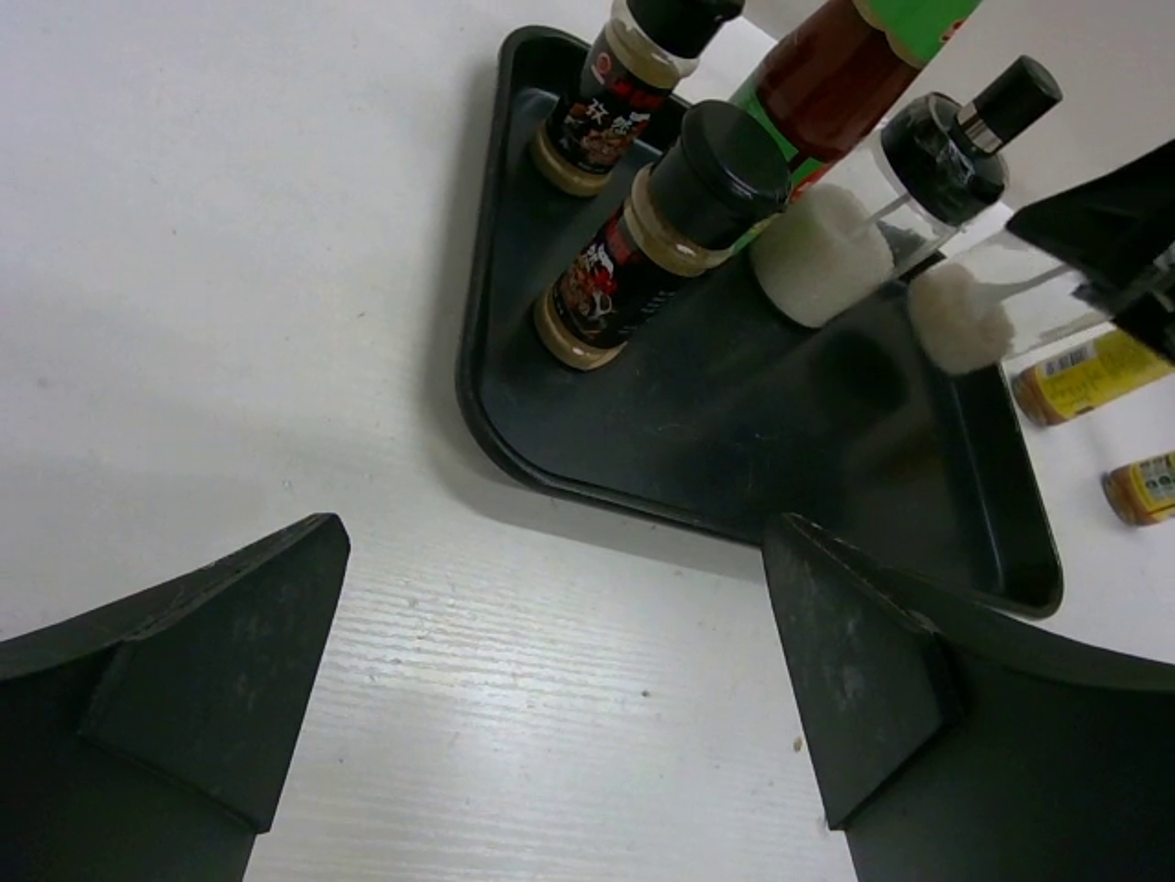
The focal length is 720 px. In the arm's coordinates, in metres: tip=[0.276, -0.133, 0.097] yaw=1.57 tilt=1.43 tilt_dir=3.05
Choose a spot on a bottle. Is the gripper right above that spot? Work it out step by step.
Bottle: pixel (647, 50)
Spot straight below the gripper: (408, 629)
Error right in the image ≈ 0.038 m
Error up in the image ≈ 0.205 m
Image right, in the arm's axes = (cos(yaw), sin(yaw)) = (cos(1.57), sin(1.57)) = (0.001, 1.000)
Image up, in the arm's axes = (-sin(yaw), cos(yaw)) = (-1.000, 0.001)
Move = error right × image right + error up × image up = 0.038 × (0.001, 1.000) + 0.205 × (-1.000, 0.001) = (-0.205, 0.038) m
Target = tip + move = (0.276, -0.133) + (-0.205, 0.038) = (0.071, -0.095) m
Length of the move = √((-0.205)² + 0.038²) = 0.208 m
Lined up (within 0.02 m)? 0.208 ≥ 0.02, so no
